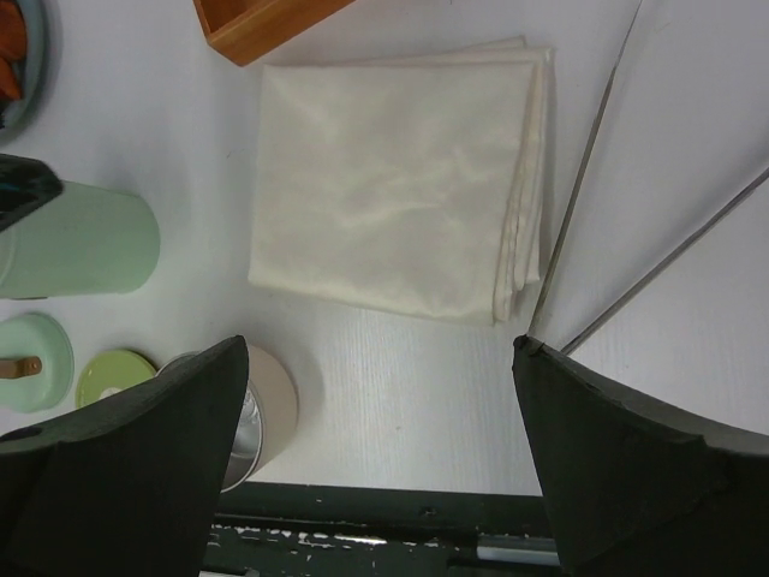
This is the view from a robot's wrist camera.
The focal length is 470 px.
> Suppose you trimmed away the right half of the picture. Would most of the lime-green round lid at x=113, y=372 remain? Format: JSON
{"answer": "yes"}
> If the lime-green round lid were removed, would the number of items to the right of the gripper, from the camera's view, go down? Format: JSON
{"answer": "no"}
